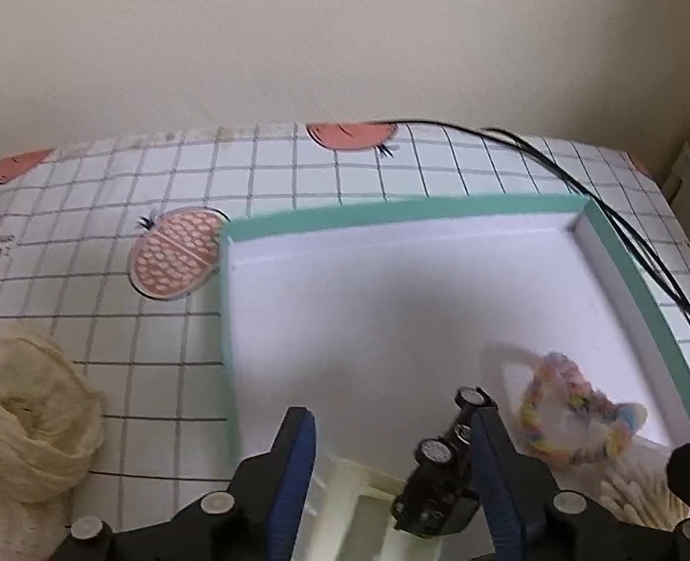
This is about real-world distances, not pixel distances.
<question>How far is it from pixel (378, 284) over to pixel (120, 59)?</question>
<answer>It's about 0.290 m.</answer>
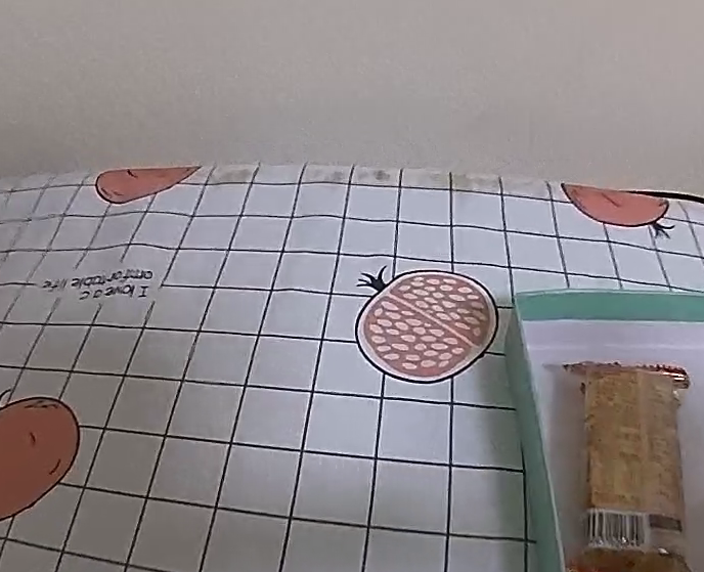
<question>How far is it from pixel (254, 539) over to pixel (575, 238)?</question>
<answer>It's about 0.230 m.</answer>
